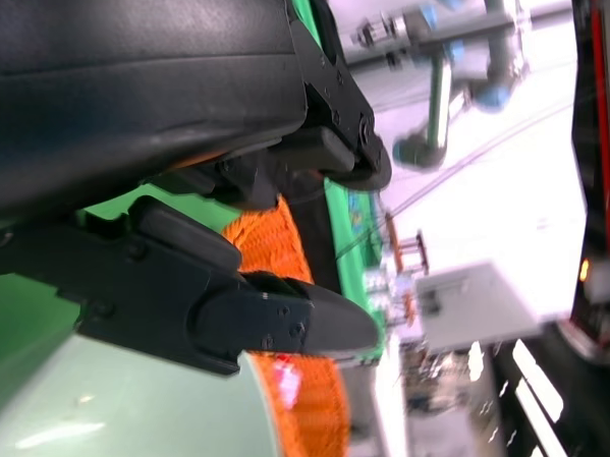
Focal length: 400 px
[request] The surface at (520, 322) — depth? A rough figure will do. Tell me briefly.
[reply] From the lens, the surface at (520, 322) is about 1.3 metres away.
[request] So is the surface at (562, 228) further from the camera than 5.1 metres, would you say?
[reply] No
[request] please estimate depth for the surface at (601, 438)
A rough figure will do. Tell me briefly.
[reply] In this image, the depth of the surface at (601, 438) is roughly 4.8 metres.
